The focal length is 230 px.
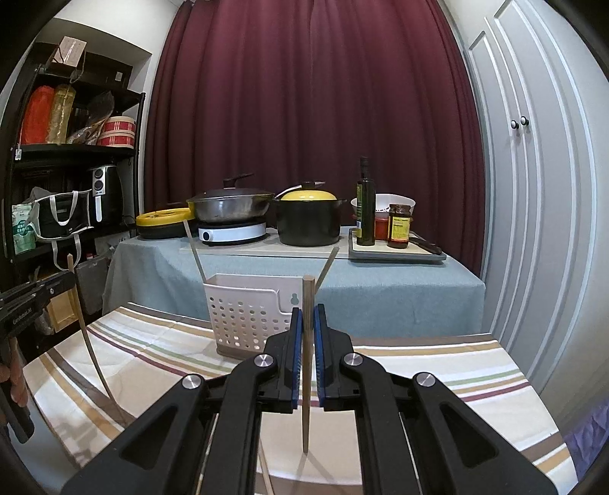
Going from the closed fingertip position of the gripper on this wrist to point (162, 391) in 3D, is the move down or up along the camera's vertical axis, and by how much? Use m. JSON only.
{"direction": "down", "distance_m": 0.183}

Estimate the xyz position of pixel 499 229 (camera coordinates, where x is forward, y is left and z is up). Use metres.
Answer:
(0.752, -0.835, 0.119)

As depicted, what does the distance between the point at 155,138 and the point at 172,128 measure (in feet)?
0.384

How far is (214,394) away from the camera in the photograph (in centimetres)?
6.2

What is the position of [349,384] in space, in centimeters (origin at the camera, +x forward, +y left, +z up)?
(6.7, -1.4, -4.1)

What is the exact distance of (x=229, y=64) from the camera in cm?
91.5

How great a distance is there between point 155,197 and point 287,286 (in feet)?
3.810

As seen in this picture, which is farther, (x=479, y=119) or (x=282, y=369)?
(x=479, y=119)

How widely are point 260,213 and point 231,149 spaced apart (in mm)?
547

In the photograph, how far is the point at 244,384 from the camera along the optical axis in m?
0.062

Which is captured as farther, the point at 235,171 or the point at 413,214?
the point at 235,171

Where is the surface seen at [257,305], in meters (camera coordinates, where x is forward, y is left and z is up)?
(0.358, 0.079, -0.076)

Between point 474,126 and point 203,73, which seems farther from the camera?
point 203,73

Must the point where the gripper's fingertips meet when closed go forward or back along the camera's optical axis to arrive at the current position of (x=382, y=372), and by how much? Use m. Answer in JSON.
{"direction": "back", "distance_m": 0.064}

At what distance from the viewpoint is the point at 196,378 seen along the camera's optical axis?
0.061m

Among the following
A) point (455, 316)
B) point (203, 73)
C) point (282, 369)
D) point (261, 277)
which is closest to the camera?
point (282, 369)

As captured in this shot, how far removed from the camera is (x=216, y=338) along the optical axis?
39.8 cm

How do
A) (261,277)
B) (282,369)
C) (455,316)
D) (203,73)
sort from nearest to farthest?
(282,369), (261,277), (455,316), (203,73)

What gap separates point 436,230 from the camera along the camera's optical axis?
0.958 meters

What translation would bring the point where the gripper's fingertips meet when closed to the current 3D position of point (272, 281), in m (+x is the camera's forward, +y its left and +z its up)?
(0.283, 0.063, -0.006)

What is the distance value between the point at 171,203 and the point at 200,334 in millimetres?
999

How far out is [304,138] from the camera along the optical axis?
1014mm

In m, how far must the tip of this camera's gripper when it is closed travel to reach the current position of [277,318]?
0.246

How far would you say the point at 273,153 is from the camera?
1.040 m

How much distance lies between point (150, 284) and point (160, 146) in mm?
849

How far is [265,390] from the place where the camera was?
0.065 metres

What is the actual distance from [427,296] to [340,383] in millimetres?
540
